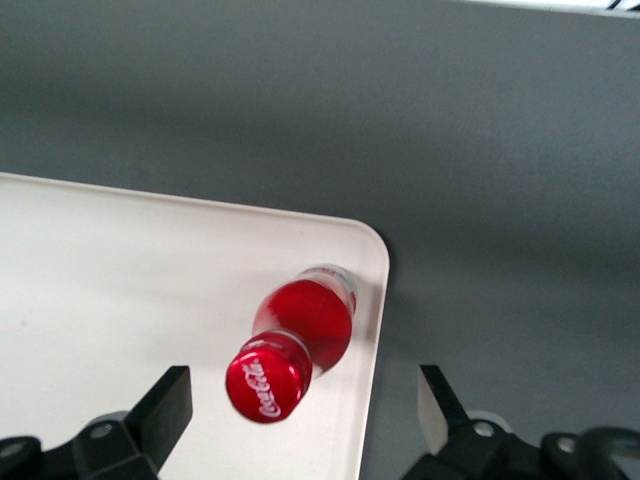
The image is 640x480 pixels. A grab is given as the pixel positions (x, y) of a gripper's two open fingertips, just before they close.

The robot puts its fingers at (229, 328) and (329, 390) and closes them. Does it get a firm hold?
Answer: Yes

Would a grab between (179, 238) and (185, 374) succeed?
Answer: No

